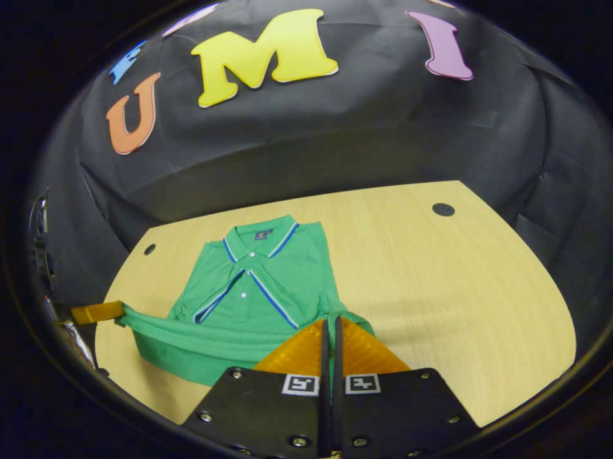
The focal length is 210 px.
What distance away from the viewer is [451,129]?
376 millimetres

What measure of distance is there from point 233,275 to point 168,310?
180 millimetres

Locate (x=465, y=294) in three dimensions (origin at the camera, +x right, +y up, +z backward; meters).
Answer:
(0.237, -0.111, -0.224)

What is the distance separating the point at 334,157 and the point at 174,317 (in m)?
0.536

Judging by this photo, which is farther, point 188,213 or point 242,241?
point 188,213

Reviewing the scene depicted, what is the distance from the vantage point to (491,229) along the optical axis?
299mm

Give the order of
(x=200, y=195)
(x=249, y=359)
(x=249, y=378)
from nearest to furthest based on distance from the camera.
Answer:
(x=249, y=378) < (x=249, y=359) < (x=200, y=195)

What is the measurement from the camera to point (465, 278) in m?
0.244

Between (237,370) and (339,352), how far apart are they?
5.5cm

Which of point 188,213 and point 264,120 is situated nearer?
point 264,120

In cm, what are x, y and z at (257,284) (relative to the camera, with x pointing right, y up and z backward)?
(-8.7, -10.6, -33.5)

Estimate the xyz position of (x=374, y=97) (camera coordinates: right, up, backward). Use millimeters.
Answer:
(143, 347, -355)

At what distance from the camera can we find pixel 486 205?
0.361 m

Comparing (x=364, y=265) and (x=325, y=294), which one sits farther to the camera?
(x=364, y=265)

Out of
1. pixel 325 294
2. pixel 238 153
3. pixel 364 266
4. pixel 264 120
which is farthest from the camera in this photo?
pixel 238 153

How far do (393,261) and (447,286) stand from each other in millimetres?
107

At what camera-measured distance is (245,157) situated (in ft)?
1.572

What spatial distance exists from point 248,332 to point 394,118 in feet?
1.860

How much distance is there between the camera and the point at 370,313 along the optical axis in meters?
0.251

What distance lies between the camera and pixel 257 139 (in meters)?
0.445

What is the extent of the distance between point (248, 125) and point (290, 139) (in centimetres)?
11.4

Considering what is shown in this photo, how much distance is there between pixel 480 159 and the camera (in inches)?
16.00

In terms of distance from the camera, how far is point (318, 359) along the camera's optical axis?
8.6 cm
